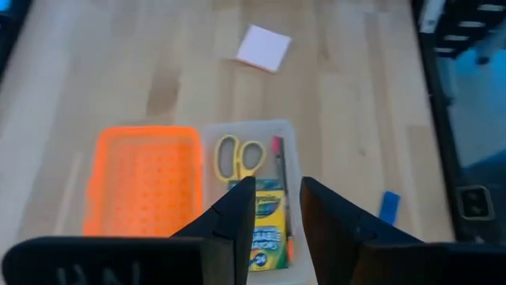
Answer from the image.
Question: Suppose the frame gets spun around a half turn. Would the orange lid then be to the left or right of the yellow-handled scissors? Return JSON.
Answer: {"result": "right"}

Question: To separate the orange lid from the gripper, is it good advice to move the orange lid toward the camera image's left? Return JSON.
Answer: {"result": "yes"}

